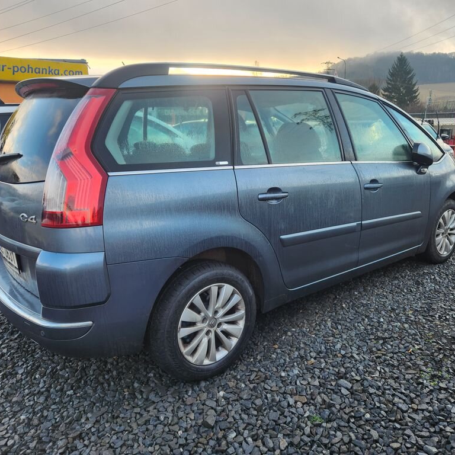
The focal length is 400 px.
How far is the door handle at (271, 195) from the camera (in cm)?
232.8
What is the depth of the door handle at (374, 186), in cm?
294.8
